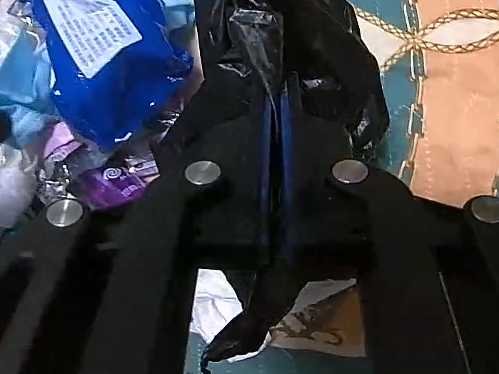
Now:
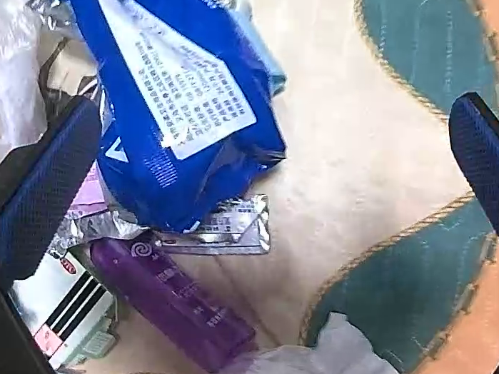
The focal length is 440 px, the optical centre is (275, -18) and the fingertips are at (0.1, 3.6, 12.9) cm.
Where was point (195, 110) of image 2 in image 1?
[95, 39]
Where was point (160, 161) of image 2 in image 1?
[79, 84]
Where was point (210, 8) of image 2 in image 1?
out of view
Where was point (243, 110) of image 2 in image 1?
[130, 31]
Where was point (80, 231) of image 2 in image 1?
[69, 169]
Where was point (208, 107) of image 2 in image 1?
[103, 35]
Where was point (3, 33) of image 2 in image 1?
out of view
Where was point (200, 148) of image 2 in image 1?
[100, 66]
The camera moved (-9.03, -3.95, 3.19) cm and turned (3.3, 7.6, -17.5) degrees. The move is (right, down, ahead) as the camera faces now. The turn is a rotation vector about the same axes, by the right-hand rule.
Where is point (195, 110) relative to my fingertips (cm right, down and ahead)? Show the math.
In image 1: (95, 39)
Lens distortion: too large to triangulate
Depth by eye ≈ 15.5 cm
Right of the camera ≈ -2.9 cm
Down from the camera ≈ 4.7 cm
From the fingertips = (right, down, depth) - fingertips = (-2.9, 4.7, 15.5) - (0.1, 3.6, 12.9) = (-3.0, 1.1, 2.6) cm
Between the fingers? no
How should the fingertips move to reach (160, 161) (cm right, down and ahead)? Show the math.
In image 1: (79, 84)
Lens distortion: too large to triangulate
Depth by eye ≈ 14.5 cm
Right of the camera ≈ -4.1 cm
Down from the camera ≈ 6.4 cm
From the fingertips = (right, down, depth) - fingertips = (-4.1, 6.4, 14.5) - (0.1, 3.6, 12.9) = (-4.2, 2.8, 1.6) cm
Between the fingers? no
